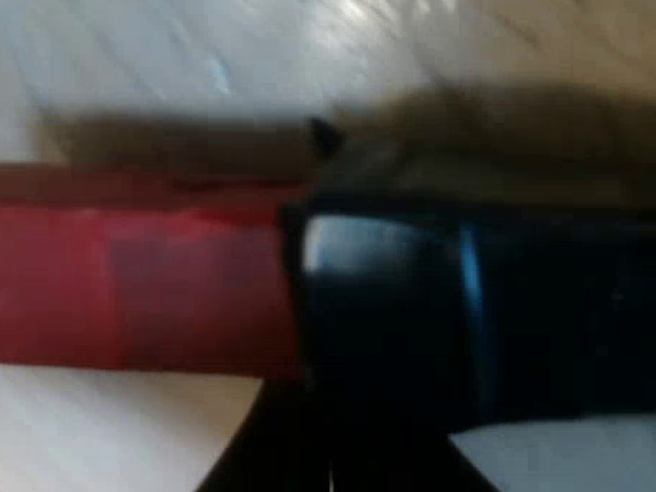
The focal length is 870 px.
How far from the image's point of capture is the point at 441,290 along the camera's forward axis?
8.2cm

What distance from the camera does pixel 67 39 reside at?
11.2 centimetres

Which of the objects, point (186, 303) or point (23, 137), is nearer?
point (186, 303)

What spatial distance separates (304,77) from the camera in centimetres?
10.5

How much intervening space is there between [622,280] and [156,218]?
4.6 cm

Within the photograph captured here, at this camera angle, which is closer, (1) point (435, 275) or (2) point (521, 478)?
(1) point (435, 275)

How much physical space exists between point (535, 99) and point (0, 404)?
3.90 inches

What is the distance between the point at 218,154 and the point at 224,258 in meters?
0.027

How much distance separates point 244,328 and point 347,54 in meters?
0.035

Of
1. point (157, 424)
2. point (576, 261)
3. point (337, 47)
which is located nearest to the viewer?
point (576, 261)

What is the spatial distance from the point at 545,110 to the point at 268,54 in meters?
0.033

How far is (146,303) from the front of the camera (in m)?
0.094

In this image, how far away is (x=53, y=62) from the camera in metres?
0.114

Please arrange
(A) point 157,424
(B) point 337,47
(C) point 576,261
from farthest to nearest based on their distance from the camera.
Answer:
(A) point 157,424, (B) point 337,47, (C) point 576,261

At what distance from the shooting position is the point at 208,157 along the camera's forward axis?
0.372 ft

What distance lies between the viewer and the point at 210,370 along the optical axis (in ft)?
0.313

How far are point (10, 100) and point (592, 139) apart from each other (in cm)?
7.6

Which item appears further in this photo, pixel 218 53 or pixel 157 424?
pixel 157 424

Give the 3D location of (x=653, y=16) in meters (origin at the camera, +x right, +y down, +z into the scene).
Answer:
(0.034, -0.024, 0.091)

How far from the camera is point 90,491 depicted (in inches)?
5.74

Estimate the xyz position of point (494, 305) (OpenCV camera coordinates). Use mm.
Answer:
(15, 6, 81)

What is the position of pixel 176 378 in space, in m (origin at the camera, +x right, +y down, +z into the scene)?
(-0.023, 0.020, 0.131)

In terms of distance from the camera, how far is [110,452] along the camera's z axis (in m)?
0.141
